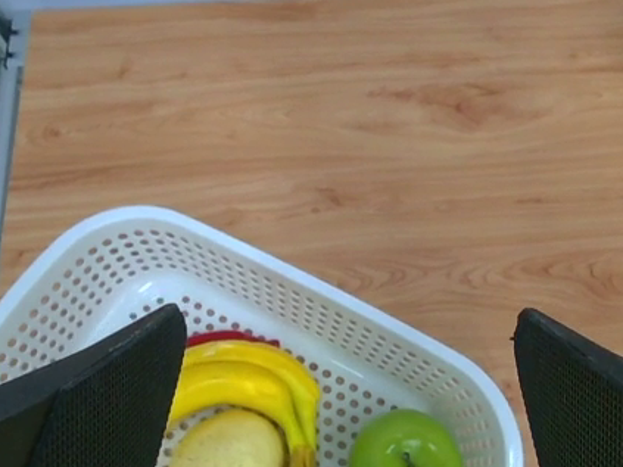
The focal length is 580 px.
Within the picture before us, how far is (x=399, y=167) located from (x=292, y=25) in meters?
0.197

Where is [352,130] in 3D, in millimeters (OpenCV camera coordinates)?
(40, -98, 549)

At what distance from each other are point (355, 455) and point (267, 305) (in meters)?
0.137

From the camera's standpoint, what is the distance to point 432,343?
1.240ft

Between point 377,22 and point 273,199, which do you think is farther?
point 377,22

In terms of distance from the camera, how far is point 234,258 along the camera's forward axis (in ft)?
1.369

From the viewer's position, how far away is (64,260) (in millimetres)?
415

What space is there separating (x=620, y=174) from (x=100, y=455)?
542 mm

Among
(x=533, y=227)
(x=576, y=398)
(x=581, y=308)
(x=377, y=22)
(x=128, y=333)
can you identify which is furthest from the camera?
(x=377, y=22)

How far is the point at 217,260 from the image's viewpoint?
0.435 meters

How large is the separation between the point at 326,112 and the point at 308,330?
0.723 feet

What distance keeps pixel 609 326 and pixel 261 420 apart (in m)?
0.298

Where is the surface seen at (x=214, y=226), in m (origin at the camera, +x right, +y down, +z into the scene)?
(-0.085, -0.006, 0.512)

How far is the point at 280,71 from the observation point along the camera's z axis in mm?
579

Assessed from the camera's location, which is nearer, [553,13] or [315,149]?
[315,149]

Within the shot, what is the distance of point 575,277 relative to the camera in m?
0.484

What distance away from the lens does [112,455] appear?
107 millimetres

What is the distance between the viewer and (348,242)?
0.503 meters

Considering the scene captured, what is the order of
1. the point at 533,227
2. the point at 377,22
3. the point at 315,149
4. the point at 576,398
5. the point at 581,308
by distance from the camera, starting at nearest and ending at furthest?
1. the point at 576,398
2. the point at 581,308
3. the point at 533,227
4. the point at 315,149
5. the point at 377,22

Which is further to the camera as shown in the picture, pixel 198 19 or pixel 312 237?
pixel 198 19

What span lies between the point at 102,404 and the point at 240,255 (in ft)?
1.007

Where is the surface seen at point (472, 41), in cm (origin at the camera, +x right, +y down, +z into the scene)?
(16.7, -19.9, 58.9)

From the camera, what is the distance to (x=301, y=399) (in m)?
0.400
